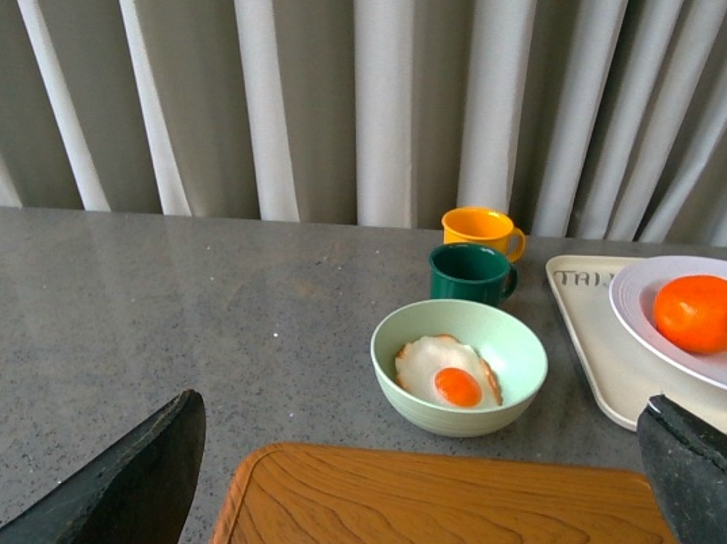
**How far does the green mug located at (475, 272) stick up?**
6.8 cm

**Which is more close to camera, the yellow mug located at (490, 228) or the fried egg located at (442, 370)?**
the fried egg

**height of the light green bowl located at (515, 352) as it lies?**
5.4 cm

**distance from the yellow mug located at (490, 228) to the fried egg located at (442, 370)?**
23.0 cm

